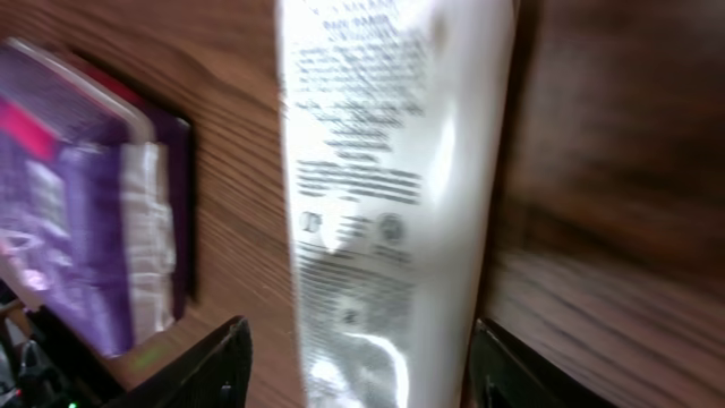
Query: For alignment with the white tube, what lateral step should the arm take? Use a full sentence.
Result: The side-to-side move that centers the gripper on the white tube is 0.8 cm right.
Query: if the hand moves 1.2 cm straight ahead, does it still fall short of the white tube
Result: yes
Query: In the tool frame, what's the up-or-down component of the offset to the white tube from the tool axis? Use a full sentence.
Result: The up/down offset of the white tube from the tool axis, in the end effector's frame, is 6.5 cm up.
